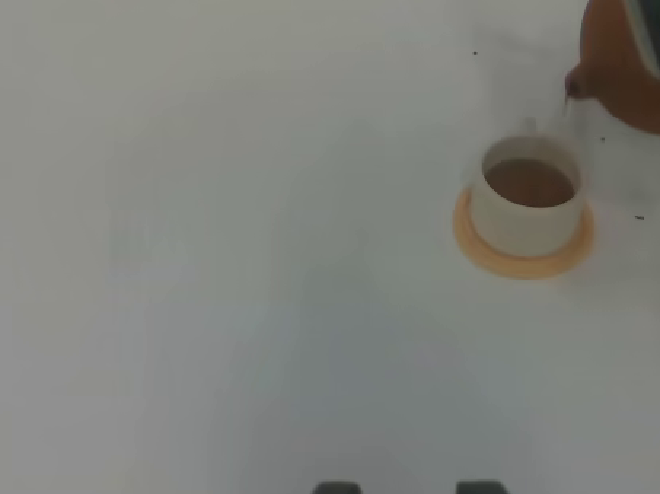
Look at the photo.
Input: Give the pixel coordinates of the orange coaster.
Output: column 522, row 255
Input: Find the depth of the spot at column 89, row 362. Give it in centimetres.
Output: Around 37.4 centimeters.
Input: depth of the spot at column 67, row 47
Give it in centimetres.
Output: Around 49.6 centimeters.
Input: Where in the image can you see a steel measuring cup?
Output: Not in frame.
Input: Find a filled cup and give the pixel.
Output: column 531, row 184
